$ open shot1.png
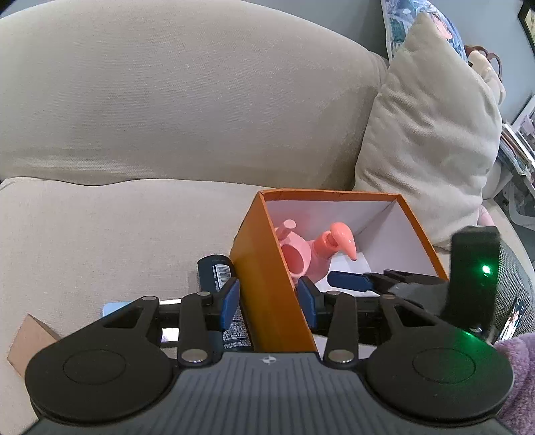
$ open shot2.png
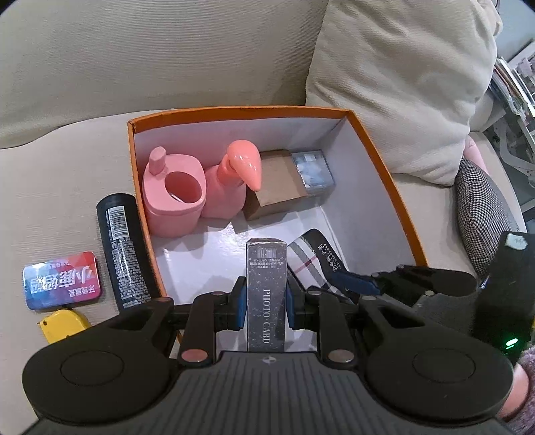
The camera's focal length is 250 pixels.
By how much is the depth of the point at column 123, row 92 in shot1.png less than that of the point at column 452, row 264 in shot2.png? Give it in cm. 12.0 centimeters
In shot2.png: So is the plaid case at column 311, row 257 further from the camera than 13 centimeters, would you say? yes
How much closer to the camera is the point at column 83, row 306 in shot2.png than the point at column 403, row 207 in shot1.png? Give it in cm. 12.3 centimeters
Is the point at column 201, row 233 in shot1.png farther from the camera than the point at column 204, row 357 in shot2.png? yes
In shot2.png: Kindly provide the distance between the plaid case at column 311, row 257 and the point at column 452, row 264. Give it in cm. 33.7 centimeters
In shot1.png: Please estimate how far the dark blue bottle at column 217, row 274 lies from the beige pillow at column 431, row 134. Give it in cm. 38.5 centimeters
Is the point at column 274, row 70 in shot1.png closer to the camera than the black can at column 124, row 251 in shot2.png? no
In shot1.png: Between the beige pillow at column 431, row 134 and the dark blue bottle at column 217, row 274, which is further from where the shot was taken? the beige pillow
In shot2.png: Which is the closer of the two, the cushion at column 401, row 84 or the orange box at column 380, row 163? the orange box
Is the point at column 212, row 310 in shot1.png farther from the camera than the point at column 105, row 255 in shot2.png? no
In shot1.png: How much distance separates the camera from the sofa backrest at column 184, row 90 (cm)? 29.4 centimeters
